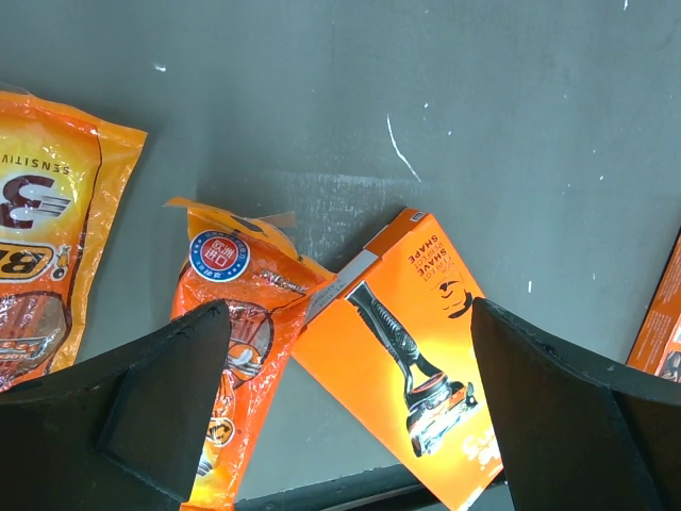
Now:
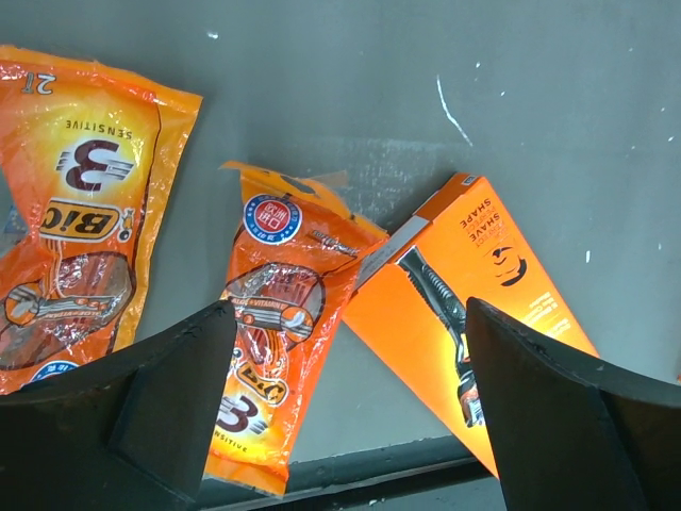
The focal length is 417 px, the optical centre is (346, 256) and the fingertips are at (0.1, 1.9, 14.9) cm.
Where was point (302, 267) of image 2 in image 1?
[250, 303]
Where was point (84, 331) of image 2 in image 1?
[10, 375]
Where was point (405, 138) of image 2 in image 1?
[356, 174]
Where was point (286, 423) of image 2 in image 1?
[232, 463]
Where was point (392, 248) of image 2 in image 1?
[341, 283]
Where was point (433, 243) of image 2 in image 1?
[382, 278]
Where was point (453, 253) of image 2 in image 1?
[402, 288]
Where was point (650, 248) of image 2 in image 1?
[584, 278]
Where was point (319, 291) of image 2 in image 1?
[268, 327]
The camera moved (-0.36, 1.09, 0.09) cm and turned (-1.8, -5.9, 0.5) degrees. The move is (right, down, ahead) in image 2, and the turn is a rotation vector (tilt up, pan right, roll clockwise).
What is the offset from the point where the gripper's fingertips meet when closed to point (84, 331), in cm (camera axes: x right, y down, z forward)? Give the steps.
In image 1: (10, 375)
Lens distortion: small
Without the rotation = (10, 375) rotated by (1.8, 5.9, -0.5) degrees = (79, 356)
Disparity in y = 356 - 331 = 25 px
Pixels from centre = 356 - 256 = 100 px
Depth = (focal length * move down - pixels from centre * move ahead) / disparity = (417 * 1.09 - 100 * 0.09) / 25 = (454.53 - 9) / 25 = 445.53 / 25 = 17.8 cm
Right of the camera: about -11.3 cm
Down from the camera: about 3.3 cm
From the fingertips = (right, down, depth) - fingertips = (-11.3, 3.3, 17.8) - (0.1, 1.9, 14.9) = (-11.4, 1.4, 2.9) cm
Would the fingertips close on that exact spot? no
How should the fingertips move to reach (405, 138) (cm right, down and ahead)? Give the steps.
In image 1: (356, 174)
Lens distortion: small
Without the rotation = (356, 174) rotated by (1.8, 5.9, -0.5) degrees = (399, 159)
Disparity in y = 159 - 138 = 21 px
Pixels from centre = 159 - 256 = -97 px
Depth = (focal length * move down - pixels from centre * move ahead) / disparity = (417 * 1.09 - (-97) * 0.09) / 21 = (454.53 - (-8.73)) / 21 = 463.26 / 21 = 22.1 cm
Right of the camera = (x - centre x) * depth / focal length = (405 - 346) * 22.1 / 417 = 3.1 cm
Down from the camera = (y - centre y) * depth / focal length = (138 - 256) * 22.1 / 417 = -6.3 cm
From the fingertips = (right, down, depth) - fingertips = (3.1, -6.3, 22.1) - (0.1, 1.9, 14.9) = (3.0, -8.2, 7.2) cm
Would the fingertips close on that exact spot? no
